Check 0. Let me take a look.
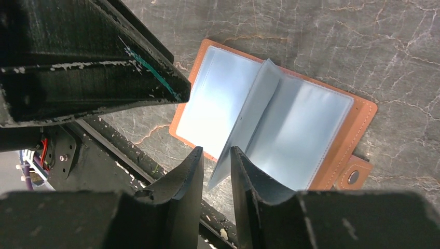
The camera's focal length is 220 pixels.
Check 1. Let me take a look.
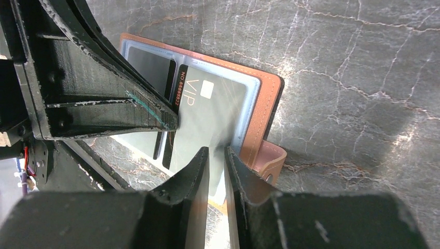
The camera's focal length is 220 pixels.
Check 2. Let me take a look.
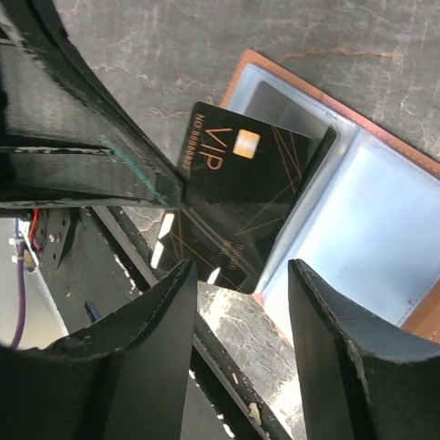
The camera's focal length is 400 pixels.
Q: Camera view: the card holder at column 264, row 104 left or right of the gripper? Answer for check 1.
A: right
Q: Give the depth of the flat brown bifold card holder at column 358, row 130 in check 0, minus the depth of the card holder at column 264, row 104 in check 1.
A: 0.029 m
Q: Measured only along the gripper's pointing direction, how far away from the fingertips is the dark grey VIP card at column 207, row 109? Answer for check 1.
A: 0.026 m
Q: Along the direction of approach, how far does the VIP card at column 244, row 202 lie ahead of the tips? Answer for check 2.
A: 0.038 m
